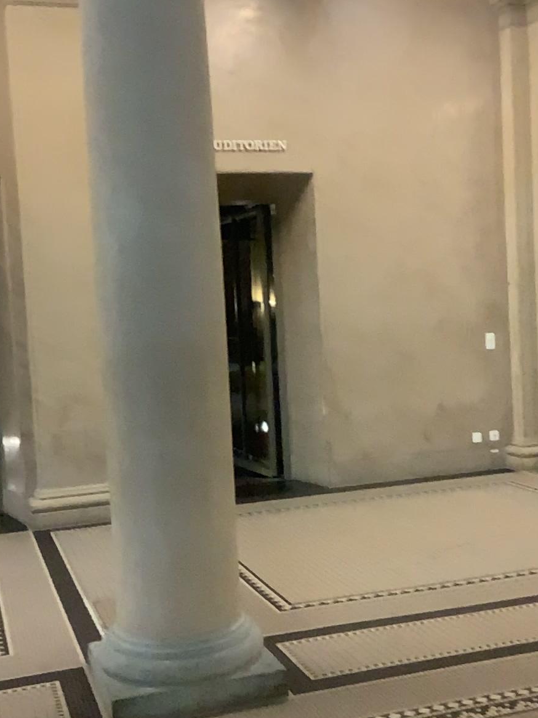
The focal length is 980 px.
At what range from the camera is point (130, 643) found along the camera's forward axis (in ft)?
13.1

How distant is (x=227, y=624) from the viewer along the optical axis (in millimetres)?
4090

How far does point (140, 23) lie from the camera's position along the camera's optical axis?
385 centimetres

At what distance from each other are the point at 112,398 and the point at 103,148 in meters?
0.97

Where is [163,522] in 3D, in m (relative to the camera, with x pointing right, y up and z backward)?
(-0.43, -0.66, -3.98)

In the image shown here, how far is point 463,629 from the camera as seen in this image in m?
4.47

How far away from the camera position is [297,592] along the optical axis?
491 centimetres

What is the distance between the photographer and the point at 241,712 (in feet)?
12.4

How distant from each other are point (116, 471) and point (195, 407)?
41cm

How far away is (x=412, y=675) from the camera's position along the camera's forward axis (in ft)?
13.3

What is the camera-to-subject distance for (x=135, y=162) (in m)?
3.85

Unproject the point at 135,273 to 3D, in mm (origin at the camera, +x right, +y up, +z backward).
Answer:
(-527, 337, -3873)

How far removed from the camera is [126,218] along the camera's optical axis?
12.6 feet

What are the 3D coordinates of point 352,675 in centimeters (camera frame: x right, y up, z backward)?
(34, -131, -408)
